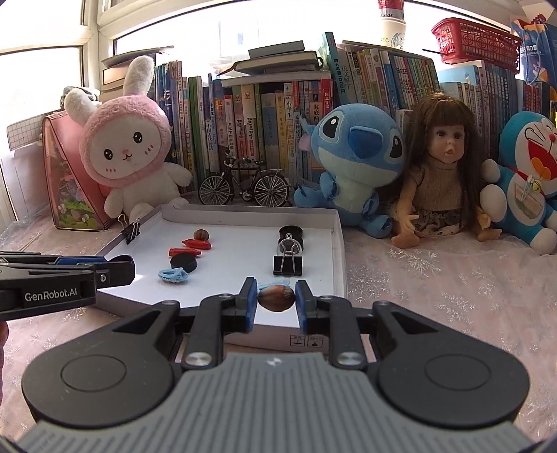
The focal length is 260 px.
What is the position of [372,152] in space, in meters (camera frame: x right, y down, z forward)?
(0.131, -0.093, 0.323)

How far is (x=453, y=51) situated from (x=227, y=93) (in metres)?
0.491

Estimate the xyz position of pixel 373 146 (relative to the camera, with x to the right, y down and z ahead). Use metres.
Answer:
(0.131, -0.100, 0.319)

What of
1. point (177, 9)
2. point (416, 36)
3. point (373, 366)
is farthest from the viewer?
point (177, 9)

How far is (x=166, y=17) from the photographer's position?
55.6 centimetres

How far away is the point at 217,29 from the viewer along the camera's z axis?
0.582 metres

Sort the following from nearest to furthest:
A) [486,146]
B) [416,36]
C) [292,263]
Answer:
[292,263]
[486,146]
[416,36]

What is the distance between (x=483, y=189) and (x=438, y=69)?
0.307m

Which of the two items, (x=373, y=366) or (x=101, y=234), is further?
(x=101, y=234)

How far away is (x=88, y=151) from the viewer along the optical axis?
323 millimetres

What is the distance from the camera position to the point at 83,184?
0.381m

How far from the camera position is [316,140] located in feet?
1.211

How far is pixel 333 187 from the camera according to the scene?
363mm

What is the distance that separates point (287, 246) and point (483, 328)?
0.256 metres

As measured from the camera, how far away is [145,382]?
0.044 m

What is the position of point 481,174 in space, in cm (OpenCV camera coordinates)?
(33.9, -7.8, 32.0)

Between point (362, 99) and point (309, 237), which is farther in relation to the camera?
point (362, 99)

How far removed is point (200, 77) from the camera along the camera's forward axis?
1.434 feet

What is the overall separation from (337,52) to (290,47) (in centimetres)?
8.7

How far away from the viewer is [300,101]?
0.449 meters

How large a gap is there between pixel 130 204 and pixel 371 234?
1.328 ft

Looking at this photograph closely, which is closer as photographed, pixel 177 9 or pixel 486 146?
pixel 486 146

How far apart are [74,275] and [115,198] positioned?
35.4 centimetres
